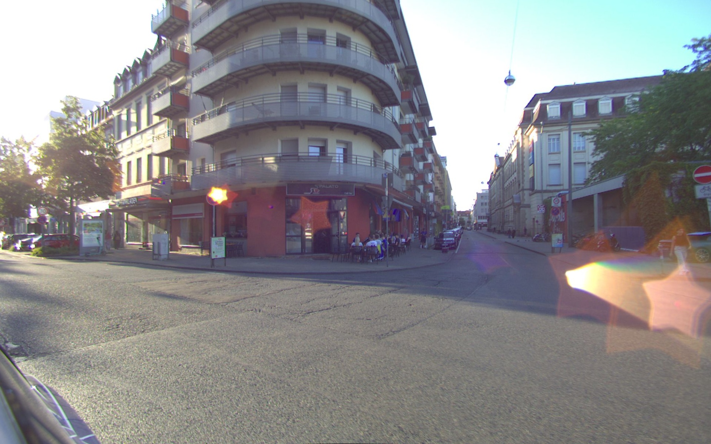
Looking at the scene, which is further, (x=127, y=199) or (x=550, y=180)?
(x=550, y=180)

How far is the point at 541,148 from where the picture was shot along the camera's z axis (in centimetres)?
5714

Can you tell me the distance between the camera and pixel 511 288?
32.1 feet

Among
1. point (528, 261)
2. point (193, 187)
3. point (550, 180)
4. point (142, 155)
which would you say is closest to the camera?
point (528, 261)

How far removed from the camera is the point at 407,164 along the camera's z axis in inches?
1246

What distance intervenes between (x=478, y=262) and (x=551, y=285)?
26.7 feet

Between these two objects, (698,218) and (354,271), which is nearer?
(354,271)

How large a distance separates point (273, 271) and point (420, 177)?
2949cm

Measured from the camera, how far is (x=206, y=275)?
46.0ft

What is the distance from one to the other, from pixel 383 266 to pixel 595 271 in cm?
860

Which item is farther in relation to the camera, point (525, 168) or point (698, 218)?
point (525, 168)

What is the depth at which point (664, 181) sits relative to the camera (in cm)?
2009

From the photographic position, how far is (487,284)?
10655 mm

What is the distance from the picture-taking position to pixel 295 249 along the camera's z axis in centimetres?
1985

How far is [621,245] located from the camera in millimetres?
24931

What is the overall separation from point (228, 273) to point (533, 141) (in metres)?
57.9

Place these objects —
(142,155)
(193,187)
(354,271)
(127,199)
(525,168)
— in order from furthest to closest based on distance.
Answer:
(525,168) → (127,199) → (142,155) → (193,187) → (354,271)

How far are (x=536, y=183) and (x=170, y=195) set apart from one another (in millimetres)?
52895

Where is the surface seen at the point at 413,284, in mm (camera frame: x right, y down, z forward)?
(1831, 1781, 10656)

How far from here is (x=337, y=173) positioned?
1813cm

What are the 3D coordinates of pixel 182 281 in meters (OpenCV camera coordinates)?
(-5.41, 1.92, 11.95)

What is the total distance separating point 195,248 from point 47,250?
10959 millimetres

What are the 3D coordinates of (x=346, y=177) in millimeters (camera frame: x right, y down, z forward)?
(-189, -2117, 18324)
